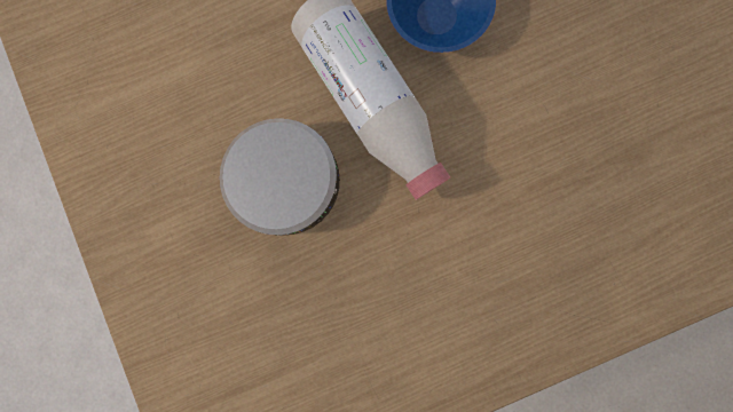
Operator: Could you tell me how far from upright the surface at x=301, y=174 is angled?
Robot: 90 degrees
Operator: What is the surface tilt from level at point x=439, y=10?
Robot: 0 degrees
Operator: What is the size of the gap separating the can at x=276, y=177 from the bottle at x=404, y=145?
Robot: 2.3 cm
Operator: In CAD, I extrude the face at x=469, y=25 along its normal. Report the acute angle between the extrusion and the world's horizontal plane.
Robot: 44 degrees
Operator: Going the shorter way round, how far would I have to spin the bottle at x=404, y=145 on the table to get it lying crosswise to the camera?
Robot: 58 degrees
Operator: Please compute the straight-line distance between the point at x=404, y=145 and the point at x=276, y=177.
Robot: 9.3 cm
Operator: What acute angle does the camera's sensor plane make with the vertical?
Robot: 85 degrees
